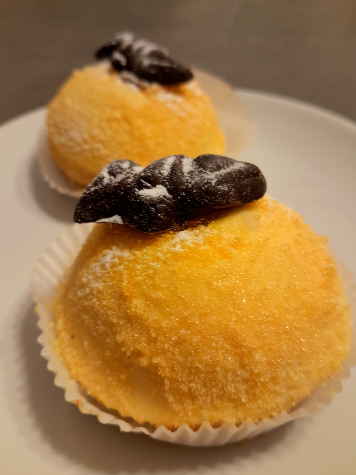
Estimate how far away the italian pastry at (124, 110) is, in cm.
14.7
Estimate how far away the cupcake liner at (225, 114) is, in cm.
15.6
